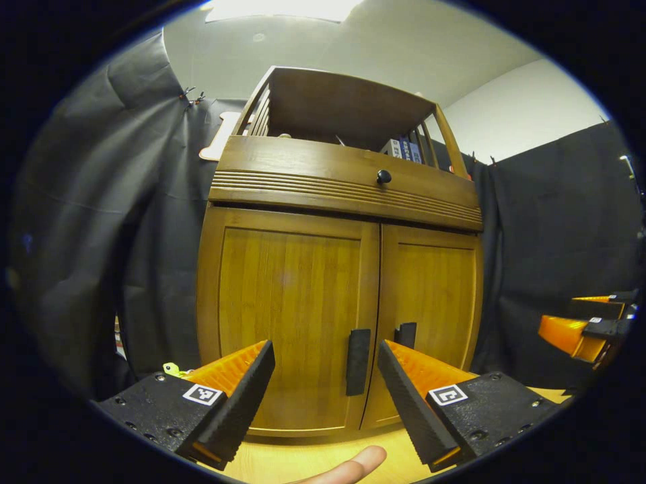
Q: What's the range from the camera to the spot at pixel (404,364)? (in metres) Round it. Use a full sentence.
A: The camera is separated from the spot at pixel (404,364) by 0.10 metres.
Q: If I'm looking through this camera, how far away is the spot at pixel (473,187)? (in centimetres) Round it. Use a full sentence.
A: Looking through the camera, the spot at pixel (473,187) is about 40 centimetres away.
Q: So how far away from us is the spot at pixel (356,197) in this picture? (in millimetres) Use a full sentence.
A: The estimated depth of the spot at pixel (356,197) from the camera is 332 millimetres.
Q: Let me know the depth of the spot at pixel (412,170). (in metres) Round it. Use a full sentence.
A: From the lens, the spot at pixel (412,170) is about 0.37 metres away.
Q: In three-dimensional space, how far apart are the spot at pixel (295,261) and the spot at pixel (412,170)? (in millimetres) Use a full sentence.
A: Taking depth into account, the spot at pixel (295,261) and the spot at pixel (412,170) are 293 millimetres apart.
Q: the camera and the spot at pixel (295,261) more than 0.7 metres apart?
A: No
